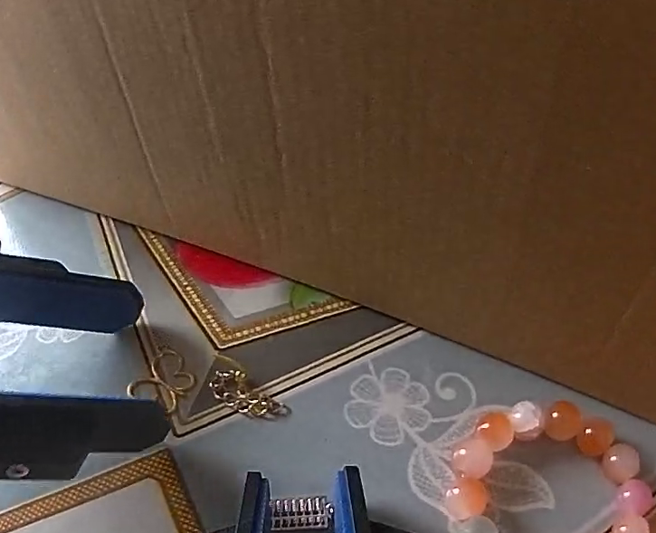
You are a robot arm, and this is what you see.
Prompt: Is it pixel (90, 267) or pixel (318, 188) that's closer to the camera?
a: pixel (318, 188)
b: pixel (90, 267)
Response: a

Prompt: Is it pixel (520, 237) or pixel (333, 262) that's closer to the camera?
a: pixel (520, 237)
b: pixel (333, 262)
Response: a

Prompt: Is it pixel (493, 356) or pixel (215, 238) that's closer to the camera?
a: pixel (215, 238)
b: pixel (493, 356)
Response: b

